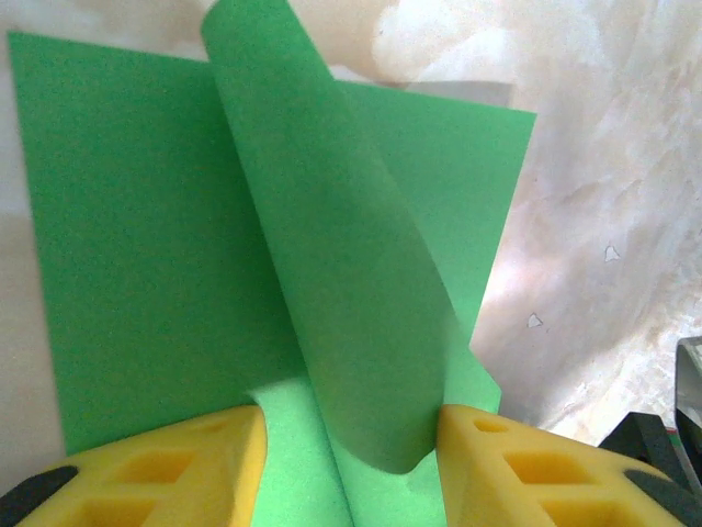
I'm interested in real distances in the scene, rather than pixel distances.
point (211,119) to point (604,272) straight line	0.173 m
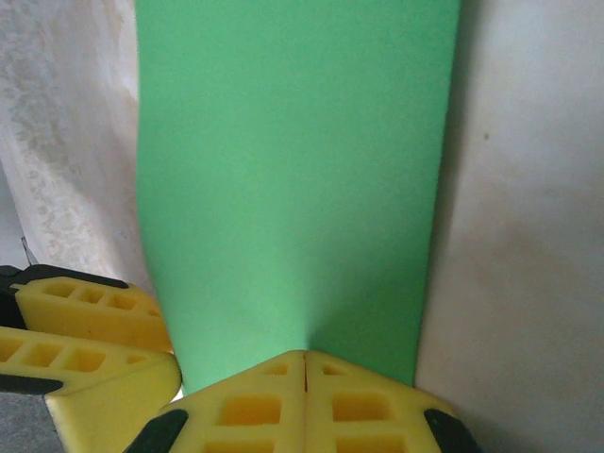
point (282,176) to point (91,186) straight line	0.166 m
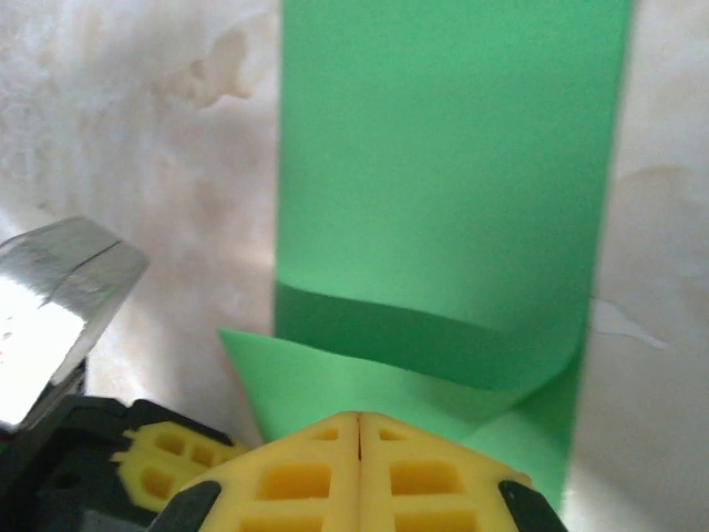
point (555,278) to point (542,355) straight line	0.017 m
